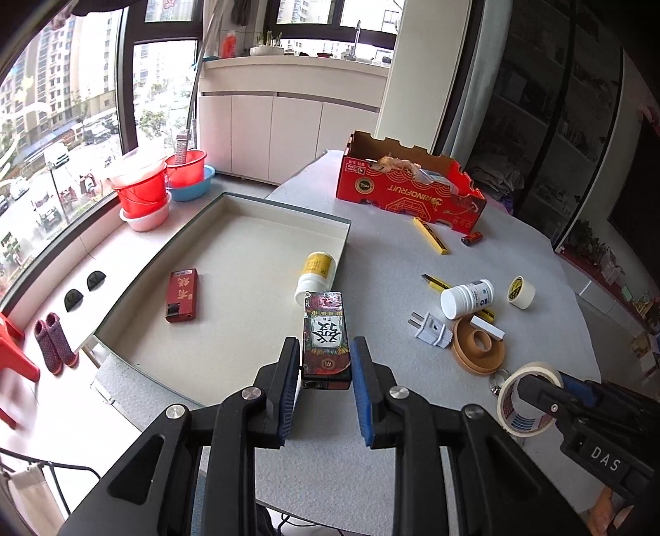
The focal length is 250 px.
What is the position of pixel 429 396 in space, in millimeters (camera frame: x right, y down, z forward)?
(109, 118, 225)

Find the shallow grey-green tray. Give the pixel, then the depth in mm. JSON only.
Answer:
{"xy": [283, 209], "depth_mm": 361}

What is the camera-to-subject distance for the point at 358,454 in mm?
180

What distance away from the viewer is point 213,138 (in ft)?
4.457

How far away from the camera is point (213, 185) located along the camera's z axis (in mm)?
1499

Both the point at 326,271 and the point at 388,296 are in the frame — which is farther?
the point at 388,296

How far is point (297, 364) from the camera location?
0.108 meters

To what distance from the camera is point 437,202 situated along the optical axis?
428 millimetres

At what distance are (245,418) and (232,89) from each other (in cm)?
163.2

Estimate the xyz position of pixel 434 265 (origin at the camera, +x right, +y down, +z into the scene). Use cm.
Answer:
(17.4, -2.6, 37.3)

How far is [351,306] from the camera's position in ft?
0.962

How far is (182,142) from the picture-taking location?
3.849ft

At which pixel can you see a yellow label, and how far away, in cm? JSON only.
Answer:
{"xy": [315, 273], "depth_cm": 26.6}

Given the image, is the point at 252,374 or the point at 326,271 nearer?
the point at 252,374

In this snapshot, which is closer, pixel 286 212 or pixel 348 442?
pixel 348 442

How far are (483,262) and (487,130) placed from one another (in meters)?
1.206

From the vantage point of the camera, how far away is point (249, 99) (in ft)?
3.651

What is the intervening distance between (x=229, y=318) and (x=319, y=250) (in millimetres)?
158

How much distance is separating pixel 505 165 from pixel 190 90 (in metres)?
1.825

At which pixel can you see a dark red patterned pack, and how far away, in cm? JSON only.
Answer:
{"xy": [325, 319], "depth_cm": 14.1}
